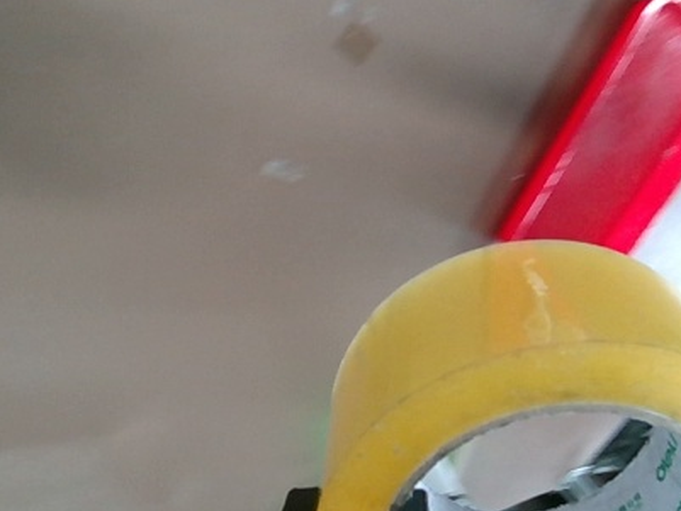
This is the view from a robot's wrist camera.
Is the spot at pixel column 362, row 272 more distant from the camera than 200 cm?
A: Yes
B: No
B

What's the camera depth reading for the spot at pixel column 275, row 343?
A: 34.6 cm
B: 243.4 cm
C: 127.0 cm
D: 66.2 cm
D

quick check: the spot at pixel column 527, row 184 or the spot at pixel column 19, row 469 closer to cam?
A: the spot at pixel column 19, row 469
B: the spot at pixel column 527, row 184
A

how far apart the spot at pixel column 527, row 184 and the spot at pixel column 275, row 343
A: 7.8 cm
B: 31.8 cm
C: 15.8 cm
B

